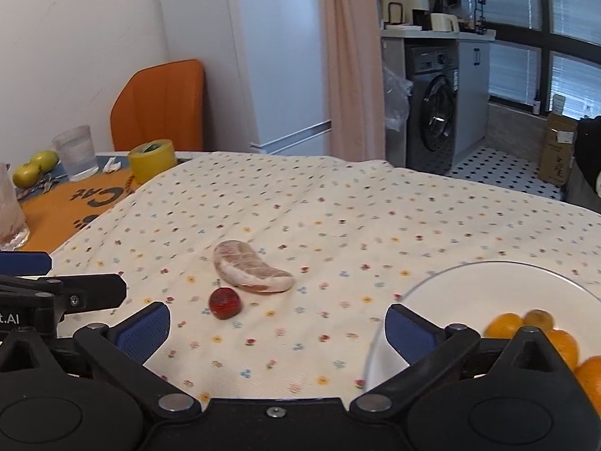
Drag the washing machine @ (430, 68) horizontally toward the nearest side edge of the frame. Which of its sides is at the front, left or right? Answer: right
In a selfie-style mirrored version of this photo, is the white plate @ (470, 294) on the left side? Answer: yes
